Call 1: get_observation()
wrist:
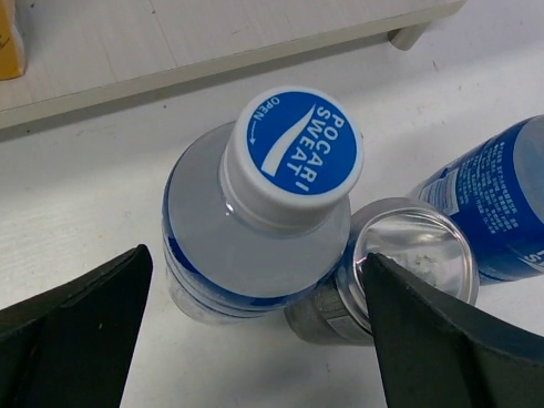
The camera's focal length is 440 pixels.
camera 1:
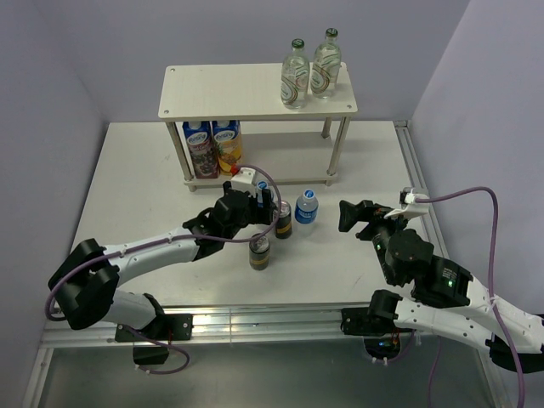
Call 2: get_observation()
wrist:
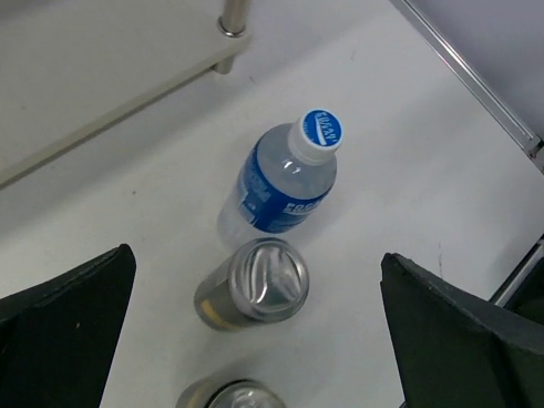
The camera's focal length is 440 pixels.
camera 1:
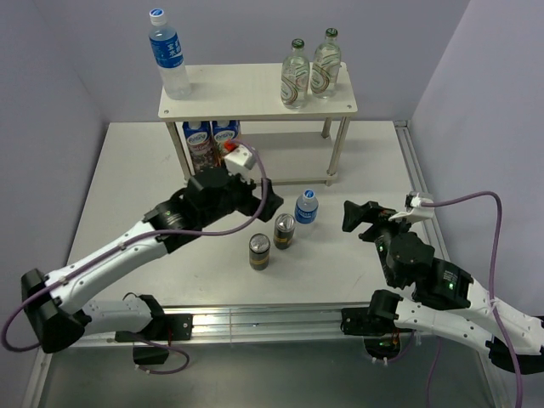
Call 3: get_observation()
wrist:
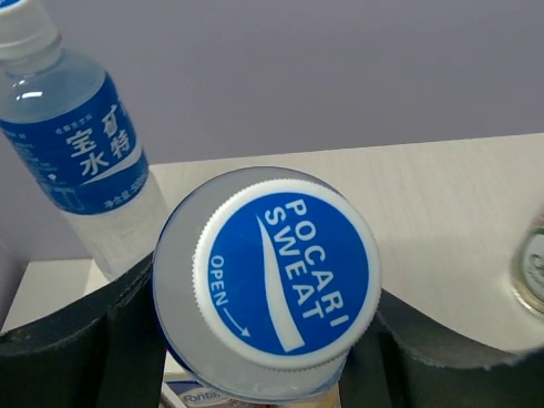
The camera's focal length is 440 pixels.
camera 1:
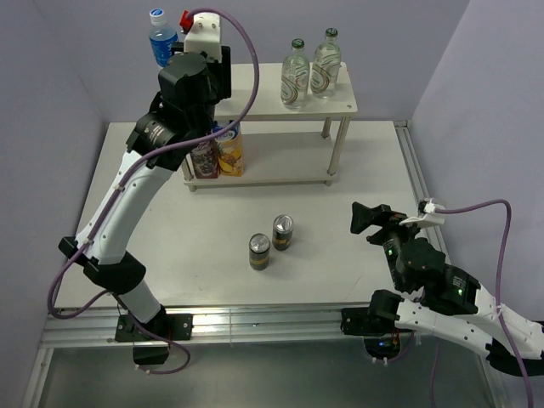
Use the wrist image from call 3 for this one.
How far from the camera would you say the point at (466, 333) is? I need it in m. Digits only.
0.287

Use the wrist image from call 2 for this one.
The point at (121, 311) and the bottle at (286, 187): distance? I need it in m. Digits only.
0.164

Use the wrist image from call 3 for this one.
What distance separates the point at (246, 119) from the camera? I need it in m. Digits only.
0.538

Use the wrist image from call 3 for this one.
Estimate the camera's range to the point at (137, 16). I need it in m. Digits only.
0.437

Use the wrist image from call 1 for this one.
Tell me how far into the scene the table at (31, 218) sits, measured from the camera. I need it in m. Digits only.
0.272

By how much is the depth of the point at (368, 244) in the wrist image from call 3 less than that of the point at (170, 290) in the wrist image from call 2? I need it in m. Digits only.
0.317

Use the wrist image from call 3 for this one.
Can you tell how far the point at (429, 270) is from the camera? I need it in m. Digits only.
0.319

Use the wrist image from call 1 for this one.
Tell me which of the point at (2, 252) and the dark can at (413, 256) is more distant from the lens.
point at (2, 252)

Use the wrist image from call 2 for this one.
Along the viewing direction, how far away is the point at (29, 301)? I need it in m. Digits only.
0.095

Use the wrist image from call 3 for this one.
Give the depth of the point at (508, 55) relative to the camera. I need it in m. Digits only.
0.475

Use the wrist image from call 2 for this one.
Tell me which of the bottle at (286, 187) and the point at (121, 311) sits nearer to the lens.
point at (121, 311)

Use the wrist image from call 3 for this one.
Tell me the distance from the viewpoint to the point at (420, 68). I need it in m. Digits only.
0.487

